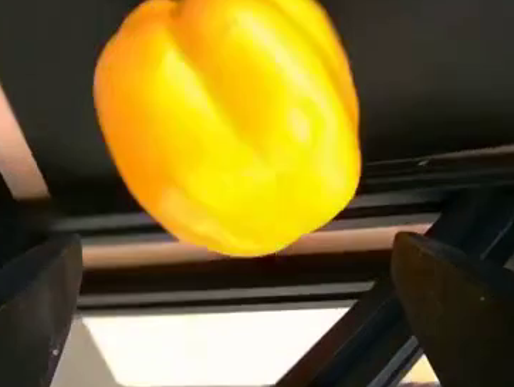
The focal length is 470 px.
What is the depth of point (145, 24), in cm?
13.0
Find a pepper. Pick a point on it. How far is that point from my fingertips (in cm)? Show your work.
Where the fingertips would meet: pixel (250, 262), depth ≈ 10.9 cm
Pepper: pixel (227, 101), depth ≈ 13.0 cm
Forward = object depth - fingertip depth = 13.0 - 10.9 = 2.1 cm
Right of the fingertips ≈ -0.4 cm
Down from the fingertips ≈ -4.1 cm
Straight-line distance = √(forward² + right² + down²) = √(2.1² + (-0.4)² + (-4.1)²) = 4.6 cm
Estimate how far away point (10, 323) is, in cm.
7.4
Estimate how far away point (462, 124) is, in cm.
19.1
